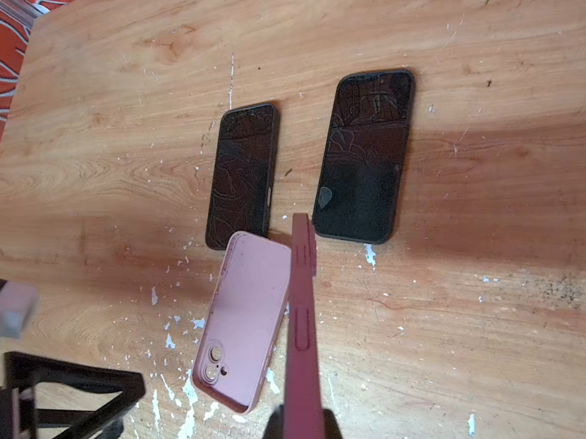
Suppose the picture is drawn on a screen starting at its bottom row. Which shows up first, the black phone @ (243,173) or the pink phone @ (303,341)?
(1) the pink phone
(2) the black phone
1
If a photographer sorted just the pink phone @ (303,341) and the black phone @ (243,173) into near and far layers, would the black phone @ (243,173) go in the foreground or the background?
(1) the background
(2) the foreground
1
